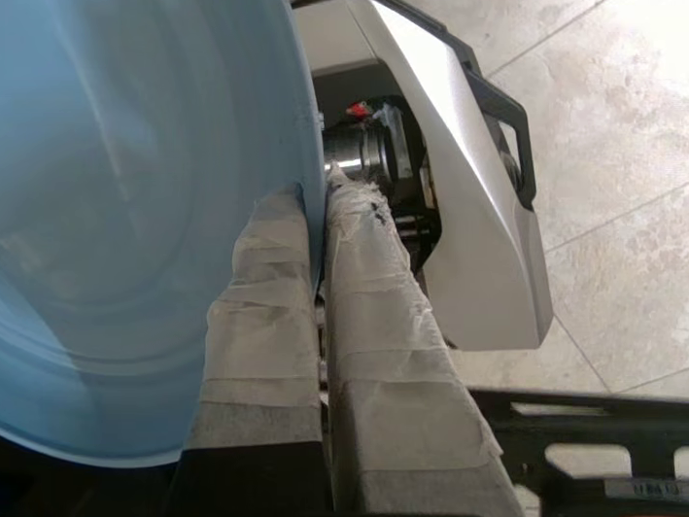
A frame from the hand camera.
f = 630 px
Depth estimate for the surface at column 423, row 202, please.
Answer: Roughly 103.4 centimeters from the viewpoint.
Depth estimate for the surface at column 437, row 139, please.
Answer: Roughly 89.4 centimeters from the viewpoint.
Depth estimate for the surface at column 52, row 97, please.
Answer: Roughly 19.1 centimeters from the viewpoint.
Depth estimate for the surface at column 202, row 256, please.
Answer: Roughly 19.1 centimeters from the viewpoint.
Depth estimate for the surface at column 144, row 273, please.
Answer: Roughly 20.3 centimeters from the viewpoint.
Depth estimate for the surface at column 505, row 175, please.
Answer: Roughly 92.3 centimeters from the viewpoint.
